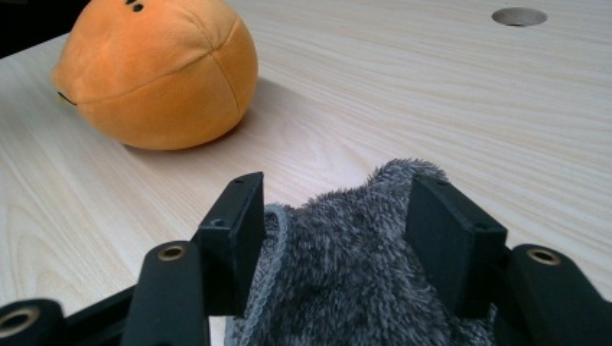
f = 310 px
### Estimate the distance that separates the surface at (426, 280) and the surface at (228, 281). (in mm)
They're about 62 mm apart.

### the depth at the surface at (556, 134) in mm?
It's roughly 198 mm from the lens.

### which one is more distant the surface at (110, 276) or the surface at (426, 280)
I'd go with the surface at (110, 276).

### From the surface at (113, 136), how far is the surface at (556, 134) in mm?
My estimate is 296 mm.

### 110 mm: is the surface at (199, 52) farther than that from the camera? Return a boolean.
True

### Of the surface at (488, 185) and the surface at (228, 281), which sits deeper in the scene?
Probably the surface at (488, 185).

### Is the surface at (113, 136) less than 500 mm away from where the picture was taken? Return a boolean.
True

